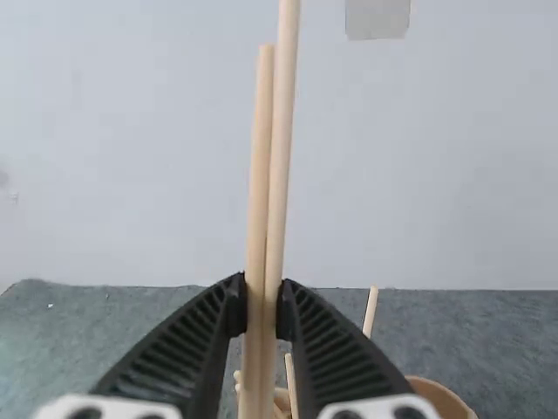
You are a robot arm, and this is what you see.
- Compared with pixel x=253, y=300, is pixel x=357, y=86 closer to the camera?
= no
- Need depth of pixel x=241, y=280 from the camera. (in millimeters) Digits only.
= 124
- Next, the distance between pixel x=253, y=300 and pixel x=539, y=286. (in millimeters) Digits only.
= 525
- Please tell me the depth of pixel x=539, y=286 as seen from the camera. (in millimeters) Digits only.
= 517
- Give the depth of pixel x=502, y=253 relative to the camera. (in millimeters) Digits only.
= 497
